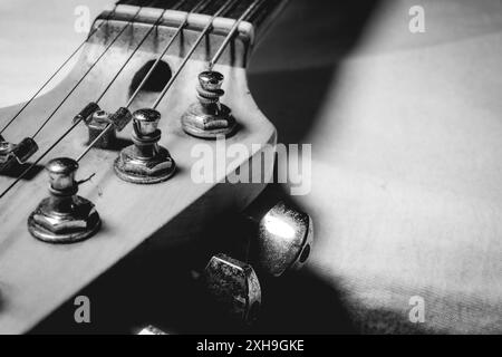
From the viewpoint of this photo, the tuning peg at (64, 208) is 17.9 cm away.
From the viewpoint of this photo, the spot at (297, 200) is 23.5 cm away.
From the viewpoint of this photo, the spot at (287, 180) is 24.4 cm away.
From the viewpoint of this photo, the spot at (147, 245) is 18.5 cm away.
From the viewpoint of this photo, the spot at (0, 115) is 22.5 cm away.
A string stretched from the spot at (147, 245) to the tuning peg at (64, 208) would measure 1.9 cm.
